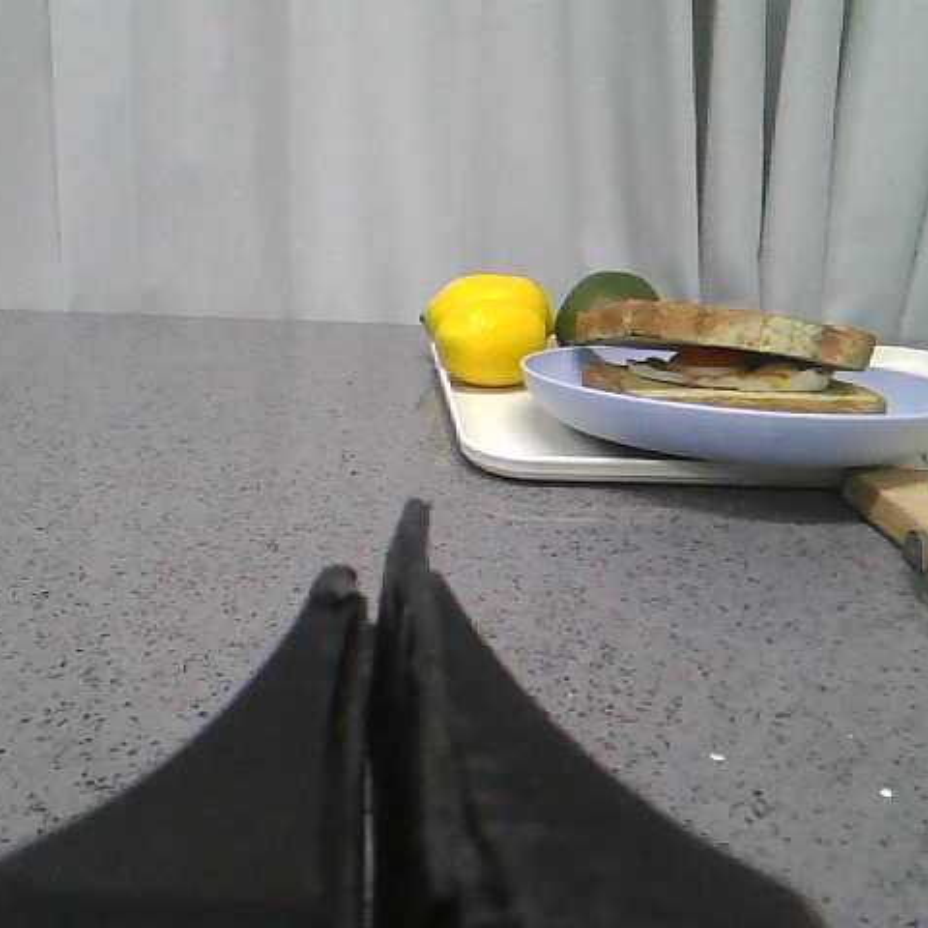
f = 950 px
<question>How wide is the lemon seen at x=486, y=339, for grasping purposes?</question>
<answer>about 70 mm</answer>
